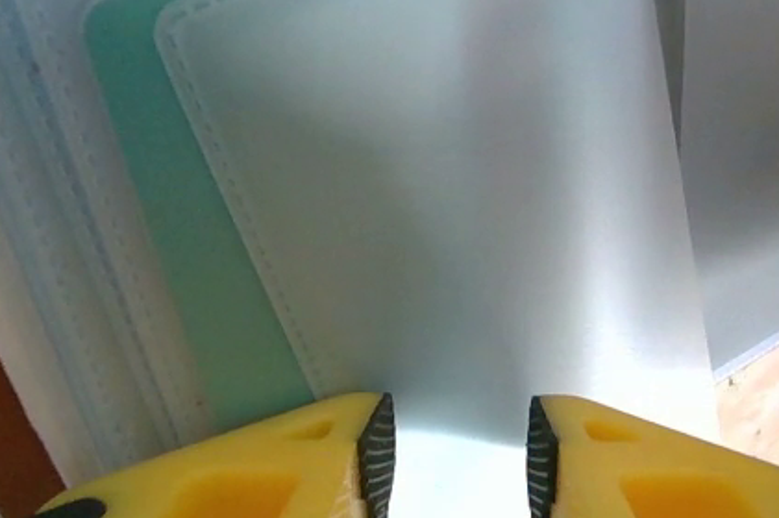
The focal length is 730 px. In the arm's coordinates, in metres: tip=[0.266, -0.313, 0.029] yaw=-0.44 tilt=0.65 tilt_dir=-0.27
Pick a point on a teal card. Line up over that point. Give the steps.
Teal card: at (180, 211)
Going straight down, the gripper lands at: (448, 417)
Offset right in the picture ≈ -0.029 m
Offset up in the picture ≈ 0.035 m
Picture right, in the arm's axes = (cos(yaw), sin(yaw)) = (cos(-0.44), sin(-0.44)) = (0.905, -0.426)
Picture up, in the arm's axes = (-sin(yaw), cos(yaw)) = (0.426, 0.905)
Move = offset right × picture right + offset up × picture up = -0.029 × (0.905, -0.426) + 0.035 × (0.426, 0.905) = (-0.011, 0.044) m
Target = tip + move = (0.266, -0.313) + (-0.011, 0.044) = (0.255, -0.269) m
Distance to move = √((-0.011)² + 0.044²) = 0.045 m
Lined up before moving (within 0.02 m)? 0.045 ≥ 0.02, so no
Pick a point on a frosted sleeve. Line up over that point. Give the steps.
Frosted sleeve: at (465, 137)
Going straight down, the gripper lands at: (448, 417)
Offset right in the picture ≈ 0.002 m
Offset up in the picture ≈ 0.038 m
Picture right, in the arm's axes = (cos(yaw), sin(yaw)) = (cos(-0.44), sin(-0.44)) = (0.905, -0.426)
Picture up, in the arm's axes = (-sin(yaw), cos(yaw)) = (0.426, 0.905)
Move = offset right × picture right + offset up × picture up = 0.002 × (0.905, -0.426) + 0.038 × (0.426, 0.905) = (0.018, 0.034) m
Target = tip + move = (0.266, -0.313) + (0.018, 0.034) = (0.284, -0.279) m
Distance to move = √(0.018² + 0.034²) = 0.038 m
Lined up before moving (within 0.02 m)? 0.038 ≥ 0.02, so no
